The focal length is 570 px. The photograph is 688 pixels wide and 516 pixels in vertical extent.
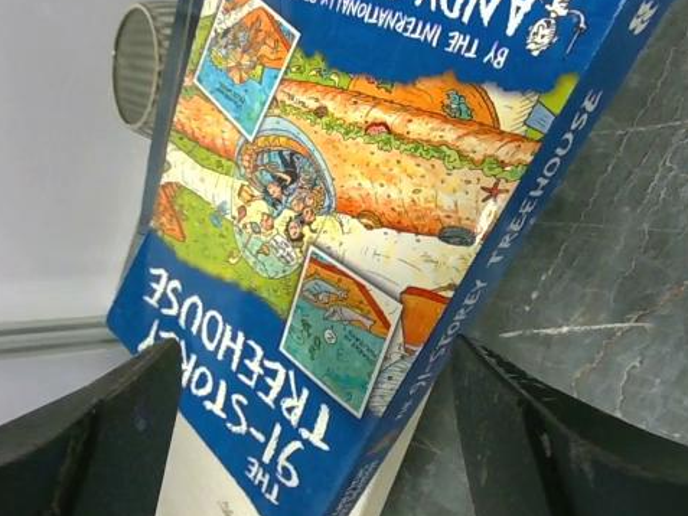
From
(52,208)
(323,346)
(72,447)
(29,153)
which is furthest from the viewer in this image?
(52,208)

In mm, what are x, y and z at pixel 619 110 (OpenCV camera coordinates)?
(111, -59, 234)

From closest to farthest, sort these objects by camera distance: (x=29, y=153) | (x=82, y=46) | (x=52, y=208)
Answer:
(x=82, y=46) < (x=29, y=153) < (x=52, y=208)

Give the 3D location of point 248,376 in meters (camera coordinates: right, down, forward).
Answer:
(-0.033, 0.042, 0.195)

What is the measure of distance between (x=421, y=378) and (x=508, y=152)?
0.217 ft

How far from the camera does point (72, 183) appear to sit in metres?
0.54

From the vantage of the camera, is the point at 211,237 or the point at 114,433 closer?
the point at 114,433

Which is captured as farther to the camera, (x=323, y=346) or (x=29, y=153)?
(x=29, y=153)

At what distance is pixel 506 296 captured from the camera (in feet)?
0.89

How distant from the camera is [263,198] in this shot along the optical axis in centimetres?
18.8

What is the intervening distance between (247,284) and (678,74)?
0.18 m

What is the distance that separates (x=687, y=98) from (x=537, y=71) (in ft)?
0.40

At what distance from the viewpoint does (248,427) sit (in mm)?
194

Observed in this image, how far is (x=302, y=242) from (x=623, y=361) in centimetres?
14.5

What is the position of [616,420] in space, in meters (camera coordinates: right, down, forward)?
(0.044, 0.026, 0.092)

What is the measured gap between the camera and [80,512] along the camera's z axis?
84 mm

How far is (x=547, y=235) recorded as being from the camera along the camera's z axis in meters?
0.26

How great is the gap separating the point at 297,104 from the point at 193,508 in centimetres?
30.2

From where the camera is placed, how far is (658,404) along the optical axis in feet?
0.73

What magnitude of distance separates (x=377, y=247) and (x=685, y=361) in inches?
5.45

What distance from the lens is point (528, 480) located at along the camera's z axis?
9.4cm

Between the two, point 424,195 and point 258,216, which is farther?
point 258,216

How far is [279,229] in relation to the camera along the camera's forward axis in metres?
0.18
